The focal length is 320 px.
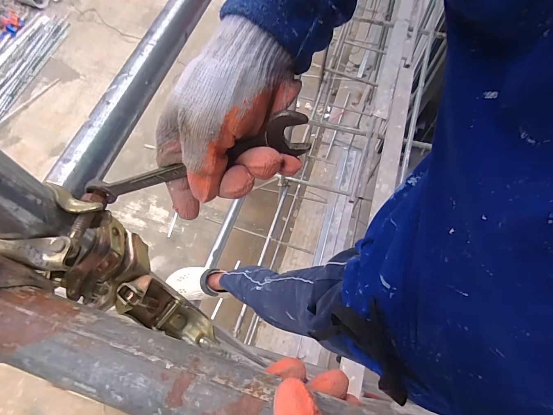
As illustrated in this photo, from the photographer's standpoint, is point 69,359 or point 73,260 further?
point 73,260

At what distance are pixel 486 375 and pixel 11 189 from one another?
37.5cm

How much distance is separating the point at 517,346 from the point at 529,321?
0.100ft

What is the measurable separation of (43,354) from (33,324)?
2.0 centimetres

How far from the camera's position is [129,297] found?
29.5 cm

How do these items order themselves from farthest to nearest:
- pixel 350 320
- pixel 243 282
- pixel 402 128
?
pixel 402 128, pixel 243 282, pixel 350 320

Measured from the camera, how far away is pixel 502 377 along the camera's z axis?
23.8cm

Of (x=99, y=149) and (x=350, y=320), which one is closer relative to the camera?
(x=99, y=149)

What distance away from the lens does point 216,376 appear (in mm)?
184

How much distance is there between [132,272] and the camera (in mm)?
333

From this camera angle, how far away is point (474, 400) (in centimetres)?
28.4

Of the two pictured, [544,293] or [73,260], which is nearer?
[544,293]

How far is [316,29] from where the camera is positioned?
19.4 cm

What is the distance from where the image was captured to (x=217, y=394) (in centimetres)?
17.8

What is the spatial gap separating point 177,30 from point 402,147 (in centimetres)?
223.8

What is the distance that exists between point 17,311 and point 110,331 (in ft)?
0.20

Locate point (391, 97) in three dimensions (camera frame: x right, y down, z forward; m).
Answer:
(0.910, -0.869, 2.508)

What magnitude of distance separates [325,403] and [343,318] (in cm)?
26.8

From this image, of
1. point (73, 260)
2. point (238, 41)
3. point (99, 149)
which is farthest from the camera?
point (99, 149)

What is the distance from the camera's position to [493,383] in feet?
0.82

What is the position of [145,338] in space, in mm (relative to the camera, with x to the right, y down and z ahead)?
(-82, 82, 198)

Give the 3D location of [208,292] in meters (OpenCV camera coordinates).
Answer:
(-0.235, 0.293, 1.097)

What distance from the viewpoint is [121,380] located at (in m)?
0.18
